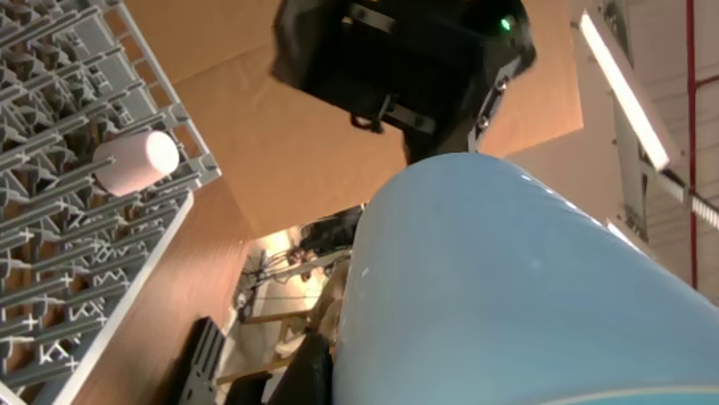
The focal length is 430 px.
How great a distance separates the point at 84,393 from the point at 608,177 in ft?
13.545

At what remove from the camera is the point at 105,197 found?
560 millimetres

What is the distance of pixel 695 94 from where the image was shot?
288.0 centimetres

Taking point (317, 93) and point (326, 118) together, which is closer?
point (317, 93)

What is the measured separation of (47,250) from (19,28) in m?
0.235

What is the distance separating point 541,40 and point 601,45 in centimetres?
267.8

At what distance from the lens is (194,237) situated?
0.776 meters

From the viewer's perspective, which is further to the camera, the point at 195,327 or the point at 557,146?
the point at 557,146

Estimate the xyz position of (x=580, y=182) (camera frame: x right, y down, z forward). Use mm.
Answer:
(1893, -172, 3794)

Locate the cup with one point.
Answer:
(533,292)

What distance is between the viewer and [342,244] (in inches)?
137.11

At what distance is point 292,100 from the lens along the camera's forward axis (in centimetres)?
88.0

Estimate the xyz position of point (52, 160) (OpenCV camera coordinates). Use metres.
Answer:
(-0.371, -0.051, 0.497)

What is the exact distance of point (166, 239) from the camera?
24.63 inches

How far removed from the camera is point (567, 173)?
375.3 cm

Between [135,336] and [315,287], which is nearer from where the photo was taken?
[135,336]

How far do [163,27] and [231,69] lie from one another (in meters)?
0.145

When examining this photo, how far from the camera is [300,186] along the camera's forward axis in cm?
99.2
